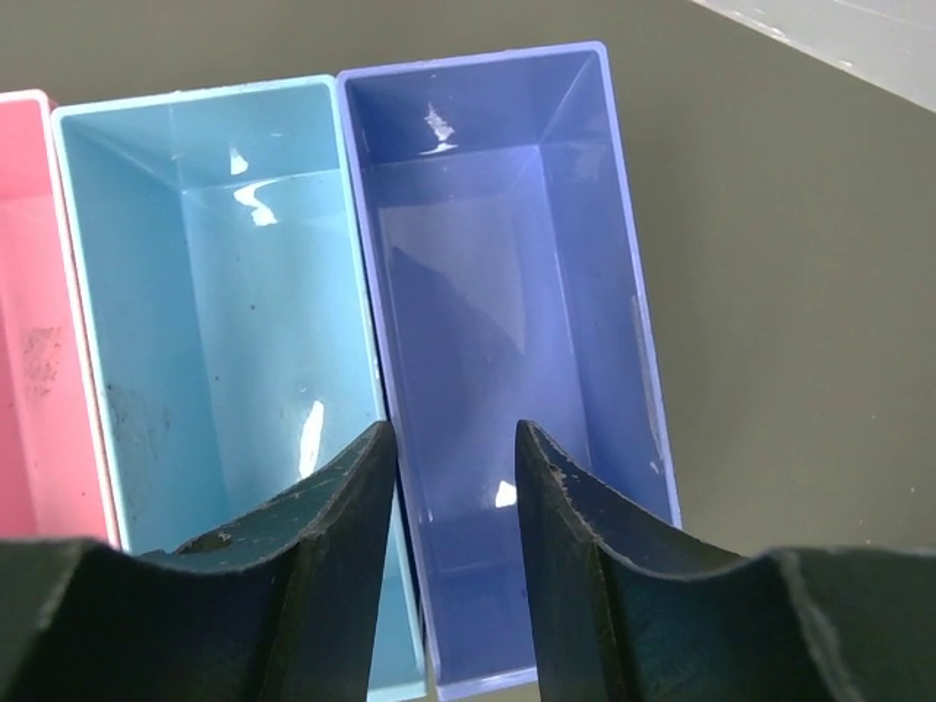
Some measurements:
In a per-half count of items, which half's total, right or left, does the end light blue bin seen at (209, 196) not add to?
right
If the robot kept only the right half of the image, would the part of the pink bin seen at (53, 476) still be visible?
no
